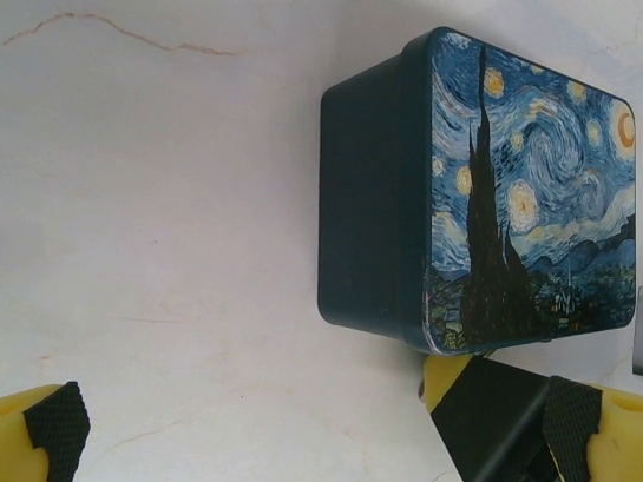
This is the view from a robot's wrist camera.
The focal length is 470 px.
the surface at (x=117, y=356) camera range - 17.9 centimeters
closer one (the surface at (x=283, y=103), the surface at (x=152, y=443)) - the surface at (x=152, y=443)
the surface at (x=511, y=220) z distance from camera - 20.2 centimeters
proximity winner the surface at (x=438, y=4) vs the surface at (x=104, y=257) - the surface at (x=104, y=257)
